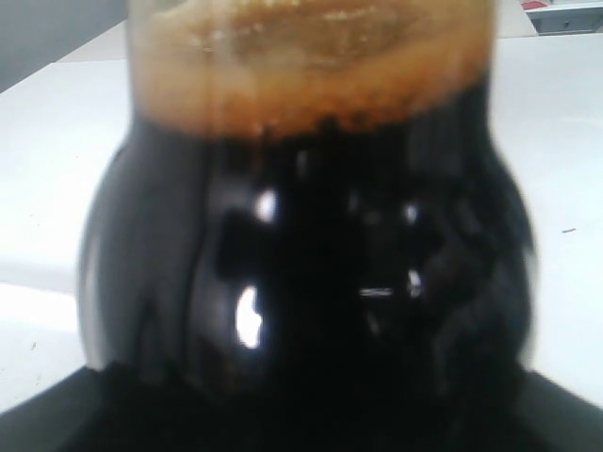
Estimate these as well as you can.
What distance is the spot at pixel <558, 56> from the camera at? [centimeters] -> ~48 centimeters.
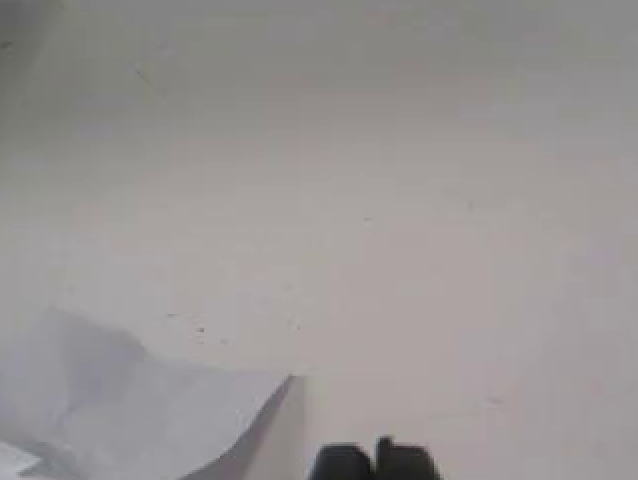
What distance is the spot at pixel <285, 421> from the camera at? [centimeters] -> ~35 centimeters.
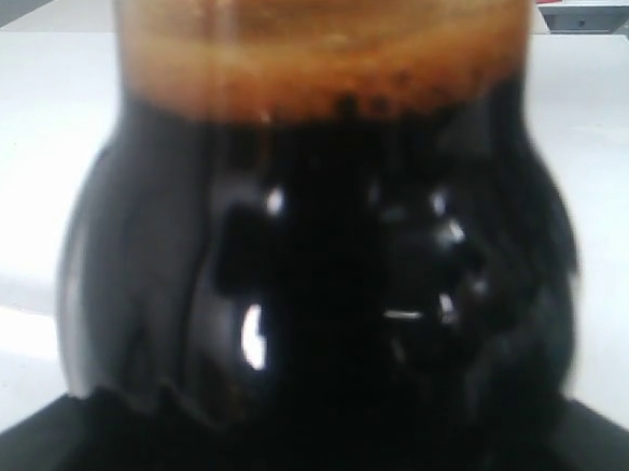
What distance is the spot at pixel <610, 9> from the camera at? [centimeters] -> ~232 centimeters.
